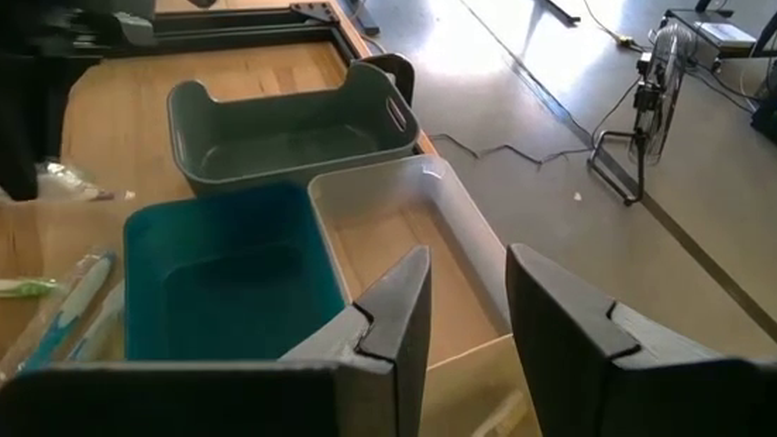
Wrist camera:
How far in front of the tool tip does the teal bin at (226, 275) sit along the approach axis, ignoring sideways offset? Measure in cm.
22.5 cm

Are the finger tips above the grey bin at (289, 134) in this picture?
No

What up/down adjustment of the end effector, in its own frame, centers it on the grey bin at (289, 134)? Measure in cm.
Down: 6.9 cm

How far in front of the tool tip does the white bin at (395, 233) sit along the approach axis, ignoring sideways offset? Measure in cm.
28.7 cm

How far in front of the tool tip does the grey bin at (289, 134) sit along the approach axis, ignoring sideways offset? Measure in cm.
38.3 cm

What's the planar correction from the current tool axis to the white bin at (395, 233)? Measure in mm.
Left: 45 mm and down: 139 mm

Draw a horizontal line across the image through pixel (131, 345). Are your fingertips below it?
No

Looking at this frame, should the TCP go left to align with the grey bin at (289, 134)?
Yes

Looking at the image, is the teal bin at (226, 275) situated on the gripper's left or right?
Left

